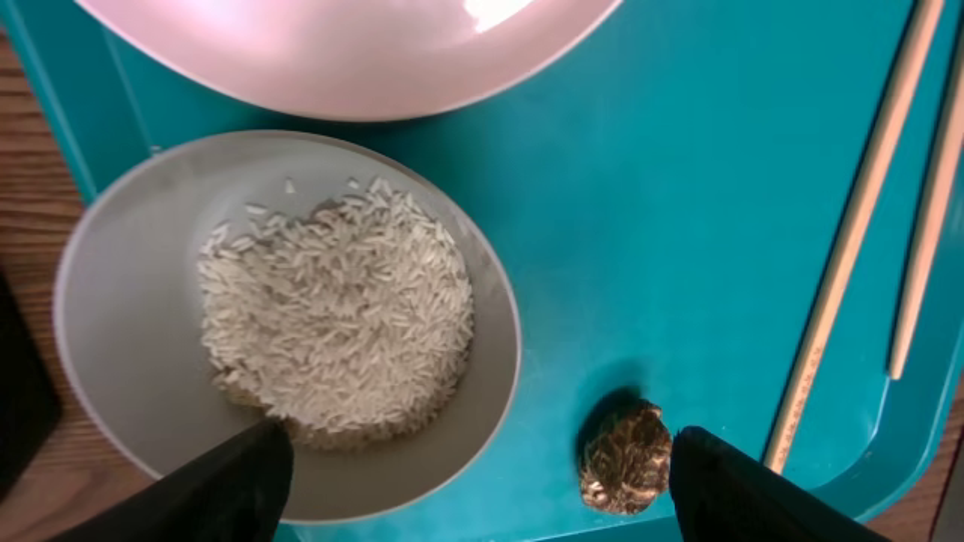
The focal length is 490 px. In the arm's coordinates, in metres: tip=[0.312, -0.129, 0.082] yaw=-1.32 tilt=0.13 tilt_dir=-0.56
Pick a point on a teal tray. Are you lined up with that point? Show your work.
Teal tray: at (693, 211)
Spot straight below the gripper: (459, 293)
Gap right in the picture ≈ 0.086 m
Gap up in the picture ≈ 0.023 m
Picture right, in the arm's axes = (cos(yaw), sin(yaw)) = (cos(-1.32), sin(-1.32)) = (0.248, -0.969)
Picture up, in the arm's axes = (-sin(yaw), cos(yaw)) = (0.969, 0.248)
Move = gap right * picture right + gap up * picture up = 0.086 * (0.248, -0.969) + 0.023 * (0.969, 0.248) = (0.044, -0.078) m
Goal = tip + move = (0.312, -0.129) + (0.044, -0.078) = (0.356, -0.207) m
Length of the move = sqrt(0.044^2 + (-0.078)^2) = 0.090 m
Lined up (within 0.02 m)? 0.090 >= 0.02, so no
